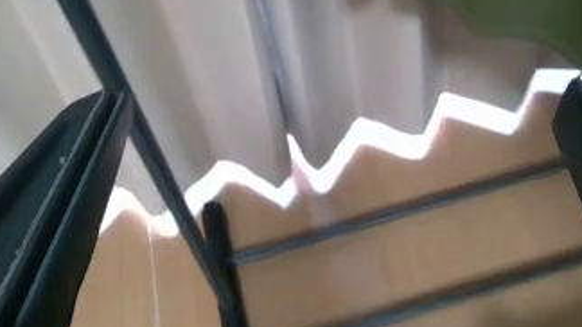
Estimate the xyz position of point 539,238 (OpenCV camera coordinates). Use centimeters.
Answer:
(41.1, 12.1, 95.8)

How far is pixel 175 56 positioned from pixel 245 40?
0.311 ft

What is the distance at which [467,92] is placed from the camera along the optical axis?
101.6 cm

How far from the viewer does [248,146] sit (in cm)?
95.1

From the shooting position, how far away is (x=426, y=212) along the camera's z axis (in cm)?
101.3

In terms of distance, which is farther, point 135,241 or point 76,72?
point 135,241

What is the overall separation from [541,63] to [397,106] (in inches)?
9.75

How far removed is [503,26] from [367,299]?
0.509 metres

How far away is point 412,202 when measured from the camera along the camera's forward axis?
1.022 metres

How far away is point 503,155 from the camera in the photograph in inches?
41.23

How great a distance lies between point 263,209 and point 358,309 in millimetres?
244

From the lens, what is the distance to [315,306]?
96.1 centimetres

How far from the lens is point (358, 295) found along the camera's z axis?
3.144 ft

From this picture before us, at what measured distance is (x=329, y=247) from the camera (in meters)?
1.006

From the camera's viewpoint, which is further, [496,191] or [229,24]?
[496,191]

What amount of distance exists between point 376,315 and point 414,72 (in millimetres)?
387

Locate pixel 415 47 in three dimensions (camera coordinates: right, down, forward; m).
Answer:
(0.188, -0.175, 0.860)

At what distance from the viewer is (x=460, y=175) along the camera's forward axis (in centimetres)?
104.0

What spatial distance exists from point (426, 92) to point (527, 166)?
0.242 meters

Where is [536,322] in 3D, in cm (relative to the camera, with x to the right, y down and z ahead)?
(37.3, 24.0, 88.8)

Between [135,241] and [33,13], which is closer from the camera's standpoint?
[33,13]
